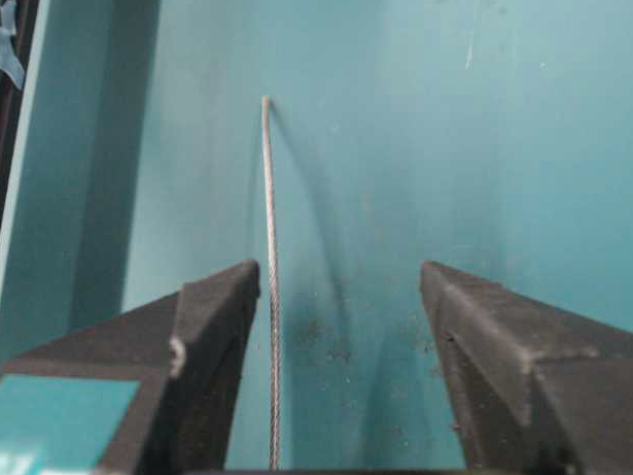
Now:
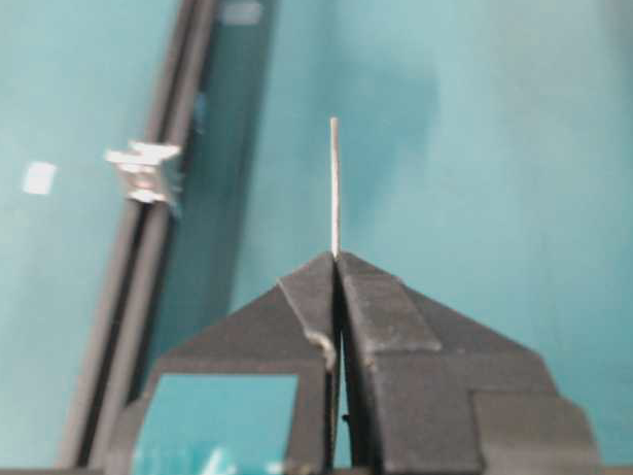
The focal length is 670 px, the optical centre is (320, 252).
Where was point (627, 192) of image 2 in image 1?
out of view
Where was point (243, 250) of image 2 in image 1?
[143, 138]
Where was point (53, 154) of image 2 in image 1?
out of view
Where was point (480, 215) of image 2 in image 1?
[520, 59]
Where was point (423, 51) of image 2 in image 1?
out of view
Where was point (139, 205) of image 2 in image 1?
out of view
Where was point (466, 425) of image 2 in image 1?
on the gripper
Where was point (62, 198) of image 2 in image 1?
out of view
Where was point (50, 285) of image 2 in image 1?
out of view
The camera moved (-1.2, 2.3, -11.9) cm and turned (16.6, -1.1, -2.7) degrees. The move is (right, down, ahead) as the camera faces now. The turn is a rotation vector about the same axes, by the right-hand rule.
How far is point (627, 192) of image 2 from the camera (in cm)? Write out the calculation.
In image 1: out of view, so can't triangulate
Depth by eye ≈ 34.0 cm
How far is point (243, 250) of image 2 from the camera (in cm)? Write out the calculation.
In image 1: (143, 138)
Lens distortion: small
With the camera's turn undone = (143, 138) rotated by (-16.6, 1.1, 2.7) degrees = (159, 326)
Parallax in x = 159 − 243 = -84 px
Pixels from centre = 159 − 320 = -161 px
Depth = (focal length × move right − pixels from centre × move ahead) / parallax = (670 × (-1.2) − (-161) × (-11.9)) / (-84) = (-804 − 1915.9) / (-84) = -2719.9 / (-84) = 32.4 cm
